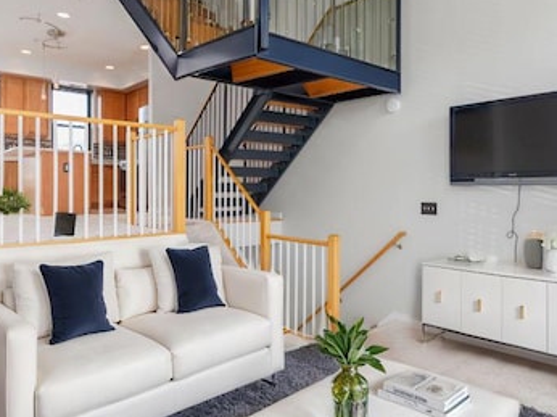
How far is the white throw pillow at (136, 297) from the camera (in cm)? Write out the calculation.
Edges: (130, 267), (129, 318)
True size ~ 32.1 cm
Size in pixels = sqrt((130 - 129)**2 + (318 - 267)**2) = 51 px
Focal length ~ 460 px
Distance = focal length * true size / size in pixels = 460 * 32.1 / 51 = 289.5 cm
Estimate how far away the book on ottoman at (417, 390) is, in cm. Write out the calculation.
Edges: (384, 378), (462, 403)
True size ~ 32.2 cm
Size in pixels = sqrt((462 - 384)**2 + (403 - 378)**2) = 82 px
Distance = focal length * true size / size in pixels = 460 * 32.2 / 82 = 180.6 cm
